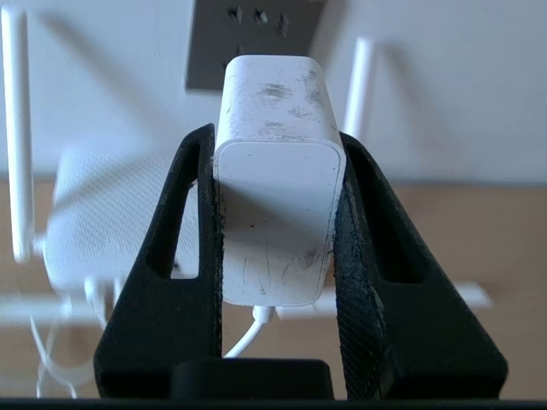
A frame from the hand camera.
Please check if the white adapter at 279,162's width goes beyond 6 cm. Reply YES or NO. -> NO.
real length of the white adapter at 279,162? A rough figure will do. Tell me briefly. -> Maybe 7 cm.
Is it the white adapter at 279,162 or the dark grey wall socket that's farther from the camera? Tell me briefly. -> The farther one is the dark grey wall socket.
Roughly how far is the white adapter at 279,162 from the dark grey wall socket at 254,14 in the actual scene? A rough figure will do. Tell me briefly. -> Roughly 23 cm.
